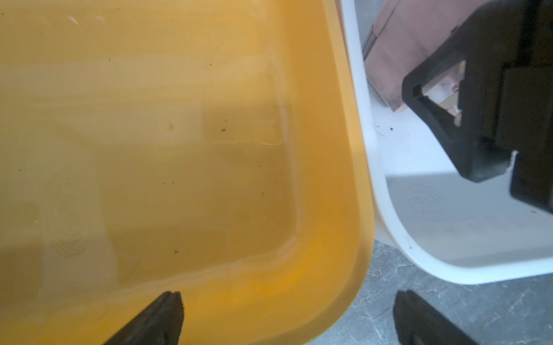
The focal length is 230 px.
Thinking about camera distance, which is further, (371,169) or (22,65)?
(22,65)

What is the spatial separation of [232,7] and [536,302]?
357mm

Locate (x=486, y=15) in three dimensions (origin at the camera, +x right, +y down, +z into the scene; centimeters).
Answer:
(7.5, -5.3, 7.8)

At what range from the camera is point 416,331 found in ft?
0.260

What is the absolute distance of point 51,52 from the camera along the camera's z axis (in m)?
0.170

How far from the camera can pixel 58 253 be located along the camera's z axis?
0.151m

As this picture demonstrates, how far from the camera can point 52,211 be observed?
154 mm

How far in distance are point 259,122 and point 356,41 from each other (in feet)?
0.286

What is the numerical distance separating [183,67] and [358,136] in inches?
5.68

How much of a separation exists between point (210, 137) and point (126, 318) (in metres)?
0.119

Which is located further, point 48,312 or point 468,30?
point 48,312

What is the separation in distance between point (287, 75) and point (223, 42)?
58 mm

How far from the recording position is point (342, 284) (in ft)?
0.351

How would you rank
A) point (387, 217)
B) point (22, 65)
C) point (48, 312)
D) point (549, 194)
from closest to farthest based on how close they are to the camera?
point (549, 194) → point (387, 217) → point (48, 312) → point (22, 65)

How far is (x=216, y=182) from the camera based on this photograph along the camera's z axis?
171mm

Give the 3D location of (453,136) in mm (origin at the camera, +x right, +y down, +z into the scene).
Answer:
(90, -17, 112)

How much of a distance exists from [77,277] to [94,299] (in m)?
0.018

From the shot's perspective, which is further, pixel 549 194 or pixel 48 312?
pixel 48 312

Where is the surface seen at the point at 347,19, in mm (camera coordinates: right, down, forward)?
(41, -81, 127)

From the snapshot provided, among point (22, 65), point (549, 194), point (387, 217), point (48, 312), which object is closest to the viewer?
point (549, 194)

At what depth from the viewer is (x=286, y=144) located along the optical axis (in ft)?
0.596

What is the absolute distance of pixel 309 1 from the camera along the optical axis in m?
0.141

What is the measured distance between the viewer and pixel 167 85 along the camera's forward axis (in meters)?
0.177
